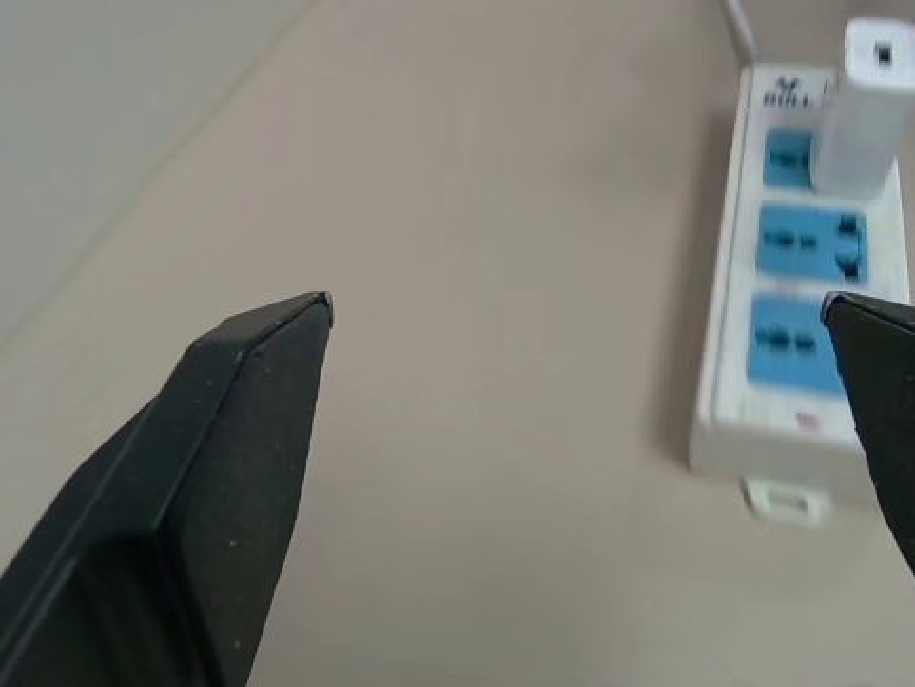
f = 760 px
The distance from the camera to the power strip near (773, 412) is 206 mm.
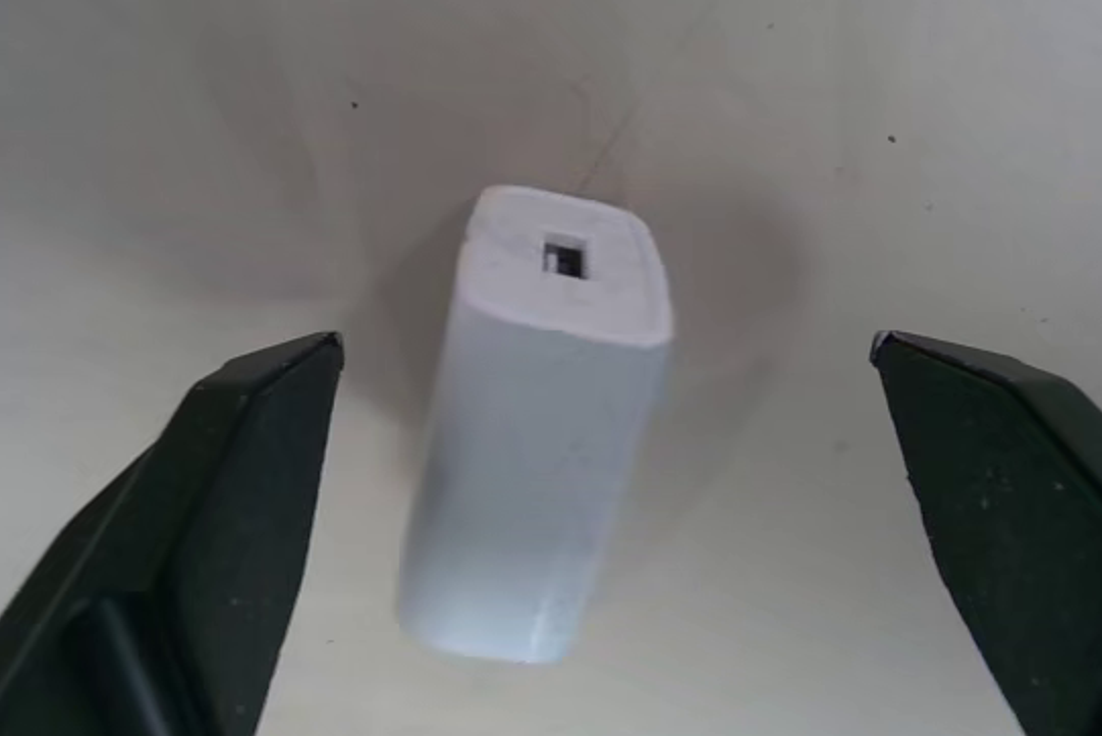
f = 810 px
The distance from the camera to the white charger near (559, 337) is 80 mm.
